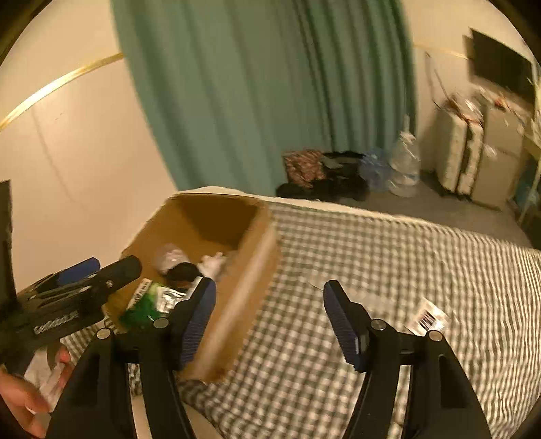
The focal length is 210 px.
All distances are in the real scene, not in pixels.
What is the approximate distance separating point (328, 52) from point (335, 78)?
0.25 m

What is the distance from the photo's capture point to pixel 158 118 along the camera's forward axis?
0.65 m

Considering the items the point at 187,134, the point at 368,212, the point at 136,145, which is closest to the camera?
the point at 368,212

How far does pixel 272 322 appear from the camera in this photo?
300mm

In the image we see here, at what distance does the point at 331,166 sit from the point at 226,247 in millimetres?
1404

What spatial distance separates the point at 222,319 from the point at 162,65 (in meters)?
0.81

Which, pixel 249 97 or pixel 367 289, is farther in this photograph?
pixel 249 97

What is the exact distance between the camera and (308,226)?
0.42 metres

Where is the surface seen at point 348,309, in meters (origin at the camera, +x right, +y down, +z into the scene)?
(0.037, 0.042, 0.089)

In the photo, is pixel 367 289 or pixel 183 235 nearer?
pixel 367 289

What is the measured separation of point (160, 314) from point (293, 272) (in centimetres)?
23.2

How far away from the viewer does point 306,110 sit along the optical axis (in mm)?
1564

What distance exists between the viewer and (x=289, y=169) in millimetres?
1512

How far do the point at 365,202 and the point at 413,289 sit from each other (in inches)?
44.94

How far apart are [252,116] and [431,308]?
3.521 ft

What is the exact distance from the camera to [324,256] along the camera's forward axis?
0.37 metres

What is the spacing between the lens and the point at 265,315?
31.3cm

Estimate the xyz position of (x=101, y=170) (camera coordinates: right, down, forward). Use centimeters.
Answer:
(-44.8, -13.5, 41.6)

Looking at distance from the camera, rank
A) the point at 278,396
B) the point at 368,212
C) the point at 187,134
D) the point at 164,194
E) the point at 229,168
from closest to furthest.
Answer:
the point at 278,396
the point at 368,212
the point at 164,194
the point at 187,134
the point at 229,168

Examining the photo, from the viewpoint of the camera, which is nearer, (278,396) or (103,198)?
(278,396)

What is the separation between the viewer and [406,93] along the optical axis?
47.60 inches

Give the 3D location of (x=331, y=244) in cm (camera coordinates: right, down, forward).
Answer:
(11.4, 4.6, 38.3)

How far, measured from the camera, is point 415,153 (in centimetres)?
107.7
